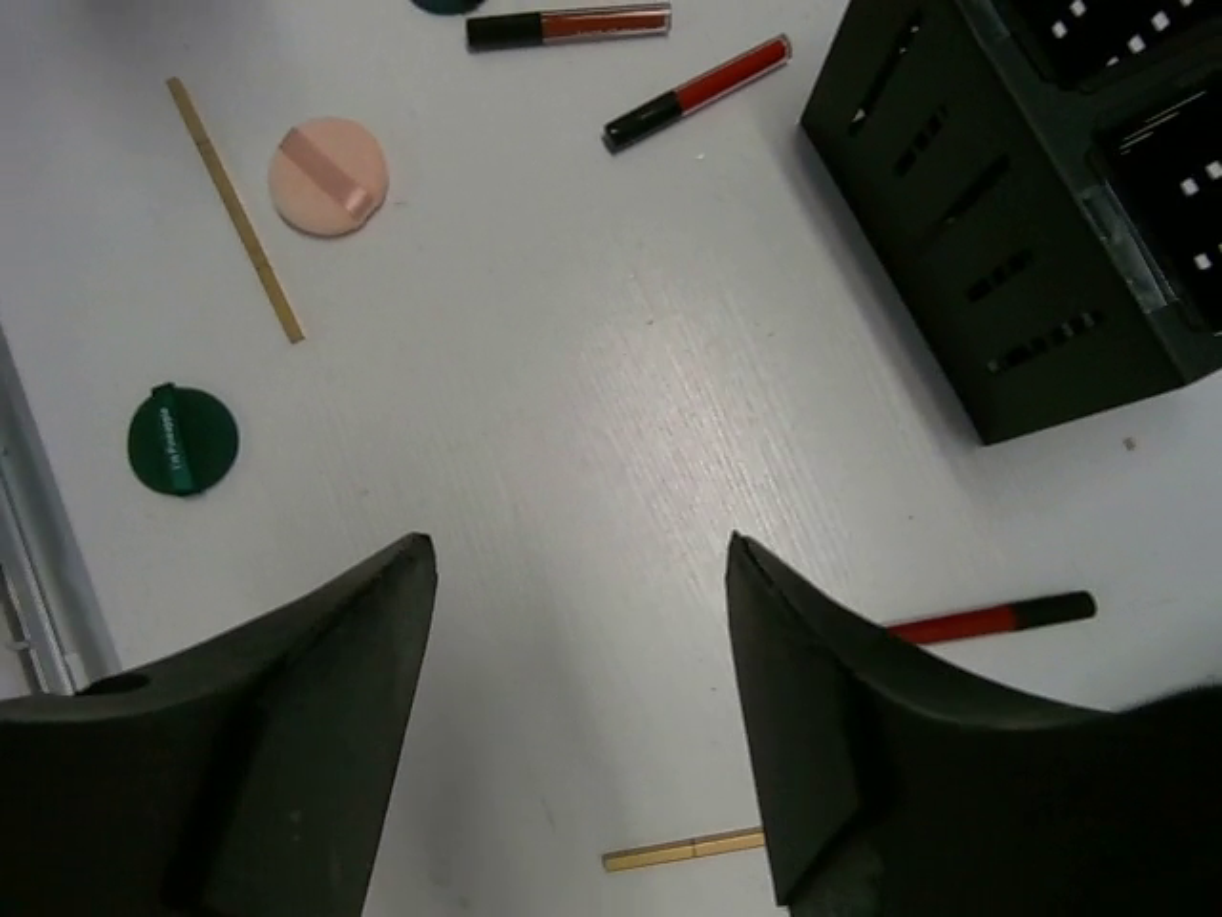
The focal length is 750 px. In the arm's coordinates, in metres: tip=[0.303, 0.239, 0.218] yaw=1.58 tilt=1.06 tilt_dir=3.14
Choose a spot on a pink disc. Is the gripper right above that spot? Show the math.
Pink disc: pixel (329, 180)
Going straight down, the gripper lands at: (588, 577)
Offset right in the image ≈ -0.128 m
Offset up in the image ≈ 0.191 m
Image right, in the arm's axes = (cos(yaw), sin(yaw)) = (cos(1.58), sin(1.58)) = (-0.009, 1.000)
Image up, in the arm's axes = (-sin(yaw), cos(yaw)) = (-1.000, -0.009)
Move = offset right · image right + offset up · image up = -0.128 · (-0.009, 1.000) + 0.191 · (-1.000, -0.009) = (-0.190, -0.130) m
Target = tip + move = (0.303, 0.239) + (-0.190, -0.130) = (0.113, 0.109) m
Distance to move = √((-0.190)² + (-0.130)²) = 0.230 m
Lined up (within 0.02 m)? 0.230 ≥ 0.02, so no
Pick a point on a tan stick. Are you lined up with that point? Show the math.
Tan stick: pixel (184, 104)
Going straight down, the gripper lands at: (588, 577)
Offset right in the image ≈ -0.208 m
Offset up in the image ≈ 0.238 m
Image right, in the arm's axes = (cos(yaw), sin(yaw)) = (cos(1.58), sin(1.58)) = (-0.009, 1.000)
Image up, in the arm's axes = (-sin(yaw), cos(yaw)) = (-1.000, -0.009)
Move = offset right · image right + offset up · image up = -0.208 · (-0.009, 1.000) + 0.238 · (-1.000, -0.009) = (-0.236, -0.210) m
Target = tip + move = (0.303, 0.239) + (-0.236, -0.210) = (0.067, 0.029) m
Distance to move = √((-0.236)² + (-0.210)²) = 0.316 m
Lined up (within 0.02 m)? 0.316 ≥ 0.02, so no
